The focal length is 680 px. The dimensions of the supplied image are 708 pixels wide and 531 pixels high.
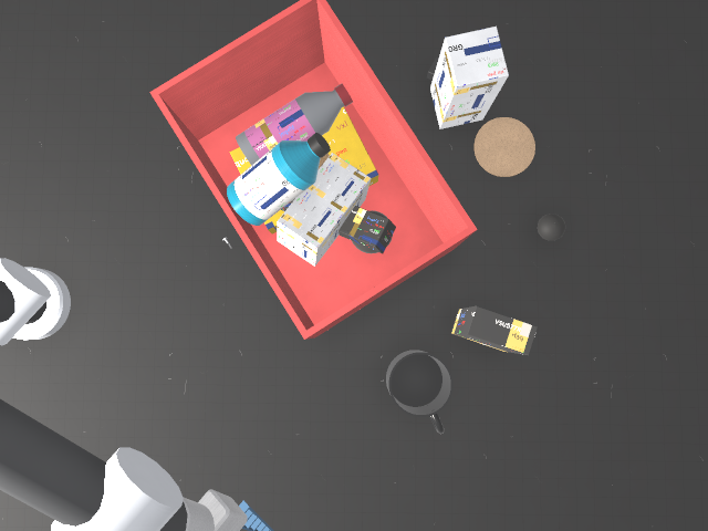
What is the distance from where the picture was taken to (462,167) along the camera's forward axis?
109.1 cm

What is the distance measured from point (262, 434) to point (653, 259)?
67.6 cm

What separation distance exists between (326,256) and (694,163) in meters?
0.610

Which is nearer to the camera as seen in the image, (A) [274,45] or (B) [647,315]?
(A) [274,45]

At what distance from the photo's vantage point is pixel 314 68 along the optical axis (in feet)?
3.621

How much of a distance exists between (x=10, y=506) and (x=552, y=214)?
95.6cm

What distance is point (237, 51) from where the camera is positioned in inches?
35.38

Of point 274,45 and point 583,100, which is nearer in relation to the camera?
point 274,45

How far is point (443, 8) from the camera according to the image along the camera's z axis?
3.662ft

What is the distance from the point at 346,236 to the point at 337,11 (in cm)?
41.4

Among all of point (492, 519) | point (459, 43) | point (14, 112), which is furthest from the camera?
point (14, 112)

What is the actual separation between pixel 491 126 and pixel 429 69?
0.446 ft

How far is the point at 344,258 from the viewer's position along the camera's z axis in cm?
107.6

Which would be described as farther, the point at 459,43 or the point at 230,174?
the point at 230,174

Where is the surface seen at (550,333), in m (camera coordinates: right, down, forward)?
(0.310, 0.107, 1.065)

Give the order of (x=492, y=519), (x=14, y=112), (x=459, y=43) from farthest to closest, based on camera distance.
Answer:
1. (x=14, y=112)
2. (x=492, y=519)
3. (x=459, y=43)

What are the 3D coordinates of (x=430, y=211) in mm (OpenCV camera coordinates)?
(116, -81, 1022)

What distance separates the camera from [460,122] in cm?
108.2

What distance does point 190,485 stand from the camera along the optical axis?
1048 mm

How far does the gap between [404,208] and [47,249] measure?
0.577 m

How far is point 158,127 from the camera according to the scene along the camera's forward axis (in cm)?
110.2

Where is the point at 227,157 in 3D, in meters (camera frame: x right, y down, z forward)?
(-0.205, -0.175, 1.093)

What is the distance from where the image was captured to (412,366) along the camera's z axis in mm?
1058
